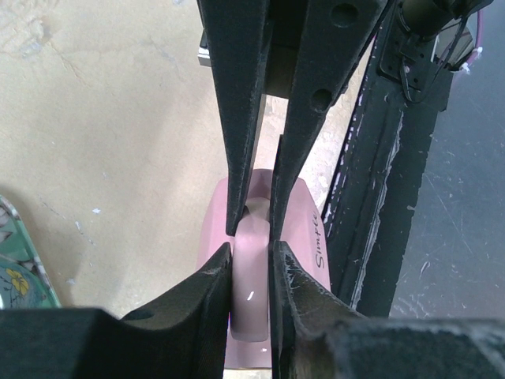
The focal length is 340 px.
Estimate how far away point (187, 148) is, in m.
0.375
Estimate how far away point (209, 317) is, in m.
0.085
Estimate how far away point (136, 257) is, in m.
0.345
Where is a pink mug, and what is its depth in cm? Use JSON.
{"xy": [248, 347], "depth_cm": 14.0}
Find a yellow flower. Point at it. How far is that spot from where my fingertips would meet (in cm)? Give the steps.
Where the fingertips would meet: pixel (257, 250), depth ≈ 14.8 cm
Yellow flower: pixel (20, 283), depth ≈ 25.1 cm
Forward = object depth - fingertip depth = 25.1 - 14.8 = 10.3 cm
Right of the fingertips ≈ -18.3 cm
Down from the fingertips ≈ 4.3 cm
Distance = sqrt(forward^2 + right^2 + down^2) = sqrt(10.3^2 + (-18.3)^2 + 4.3^2) = 21.4 cm
